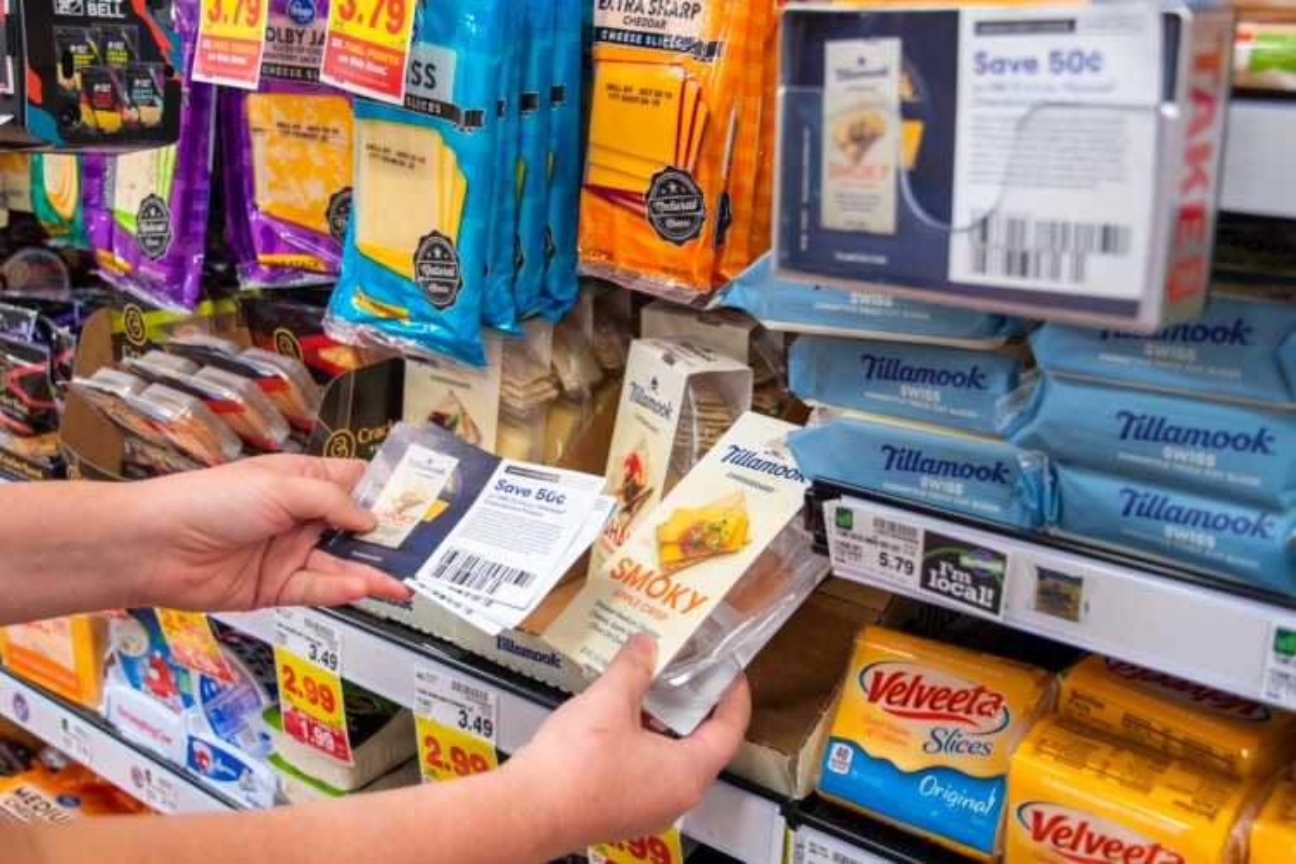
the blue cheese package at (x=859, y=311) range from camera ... 37.3 inches
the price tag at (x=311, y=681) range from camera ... 54.4 inches
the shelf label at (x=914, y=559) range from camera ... 37.2 inches
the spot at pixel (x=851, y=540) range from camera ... 38.2 inches
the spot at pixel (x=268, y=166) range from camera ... 55.6 inches
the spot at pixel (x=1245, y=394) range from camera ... 33.6 inches
